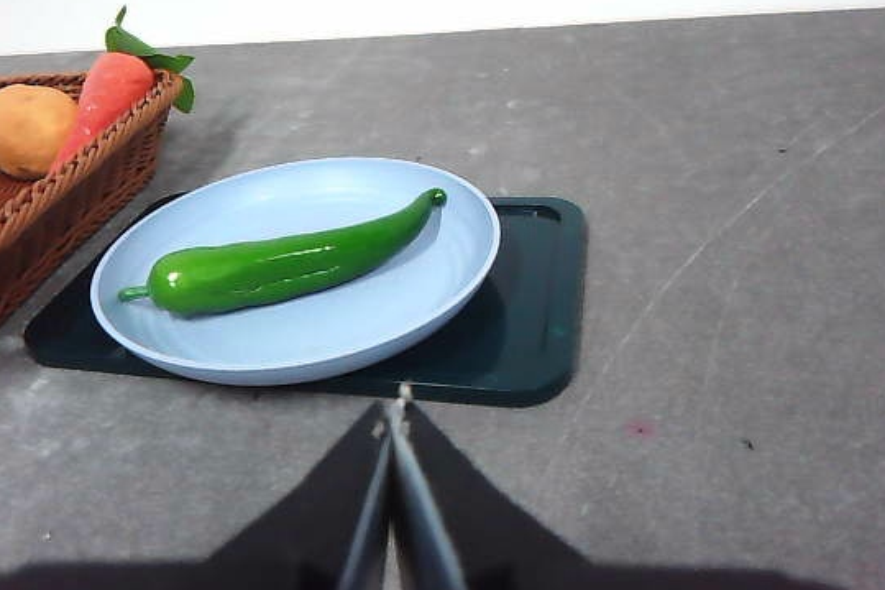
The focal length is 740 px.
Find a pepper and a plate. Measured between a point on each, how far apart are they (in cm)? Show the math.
Pepper: pixel (194, 280), depth ≈ 34.4 cm
Plate: pixel (340, 329), depth ≈ 34.4 cm
Gap across the image ≈ 7.2 cm
Depth gap = 34.4 − 34.4 = 0.0 cm
Total distance = √(gap across the image² + depth gap²) = √(7.2² + 0.0²) = 7.2 cm
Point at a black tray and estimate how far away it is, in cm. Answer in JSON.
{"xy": [508, 349], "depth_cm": 32.4}
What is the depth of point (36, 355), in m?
0.36
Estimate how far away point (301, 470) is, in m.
0.28
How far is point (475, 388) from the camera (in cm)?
30.3
